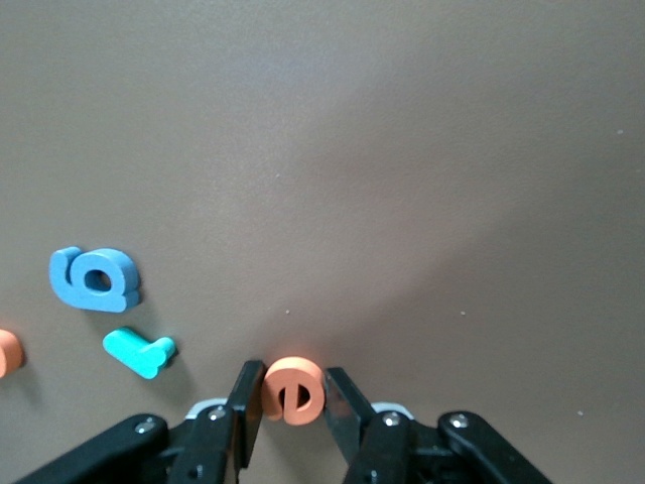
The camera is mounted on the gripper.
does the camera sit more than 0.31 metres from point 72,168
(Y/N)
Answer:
N
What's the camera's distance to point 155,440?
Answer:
0.106 metres
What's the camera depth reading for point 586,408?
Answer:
0.141 metres
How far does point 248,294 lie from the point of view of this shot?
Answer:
0.151 metres
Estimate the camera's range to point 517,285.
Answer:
0.136 metres
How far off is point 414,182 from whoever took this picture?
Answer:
0.134 metres
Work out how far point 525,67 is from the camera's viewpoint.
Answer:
0.123 metres
